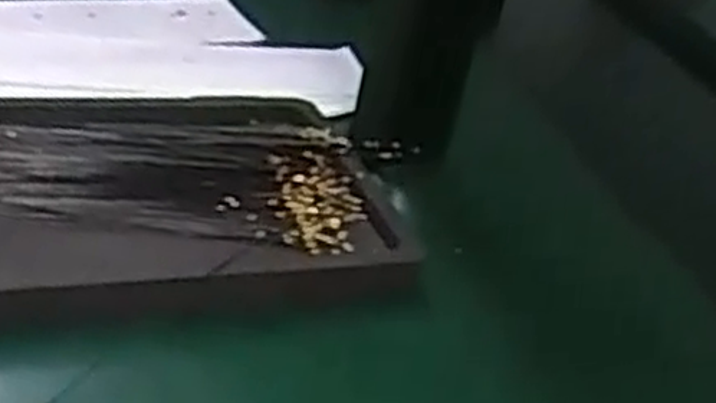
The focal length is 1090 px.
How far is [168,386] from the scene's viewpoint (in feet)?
1.351

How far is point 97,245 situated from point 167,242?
31 mm

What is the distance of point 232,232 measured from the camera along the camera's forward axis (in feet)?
1.607

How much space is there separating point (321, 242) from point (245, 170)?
0.062 m

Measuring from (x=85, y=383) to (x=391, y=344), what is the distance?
127mm

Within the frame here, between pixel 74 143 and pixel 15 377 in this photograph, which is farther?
pixel 74 143

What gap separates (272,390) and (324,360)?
0.028m

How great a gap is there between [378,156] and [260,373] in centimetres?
16.7

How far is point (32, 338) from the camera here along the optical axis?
411 mm

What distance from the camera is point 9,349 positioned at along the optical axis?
406 mm

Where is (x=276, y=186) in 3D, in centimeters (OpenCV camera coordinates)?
(-3.9, -0.7, 52.3)

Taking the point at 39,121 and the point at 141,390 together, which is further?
the point at 39,121

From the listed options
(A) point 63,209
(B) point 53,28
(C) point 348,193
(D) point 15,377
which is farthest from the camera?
(B) point 53,28

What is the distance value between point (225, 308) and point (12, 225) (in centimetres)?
10.0

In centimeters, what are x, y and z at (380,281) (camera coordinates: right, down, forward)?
(1.0, 3.5, 47.6)

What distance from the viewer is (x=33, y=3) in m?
0.680

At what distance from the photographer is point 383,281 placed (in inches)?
18.77

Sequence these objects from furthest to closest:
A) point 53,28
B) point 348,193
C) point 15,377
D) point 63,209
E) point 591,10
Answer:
1. point 591,10
2. point 53,28
3. point 348,193
4. point 63,209
5. point 15,377

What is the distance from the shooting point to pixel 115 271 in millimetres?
439

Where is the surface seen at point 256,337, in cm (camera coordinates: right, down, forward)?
(-4.1, 5.5, 44.2)

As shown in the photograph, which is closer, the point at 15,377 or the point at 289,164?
the point at 15,377

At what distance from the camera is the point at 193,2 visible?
2.390 feet

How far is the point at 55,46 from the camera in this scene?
0.647 m
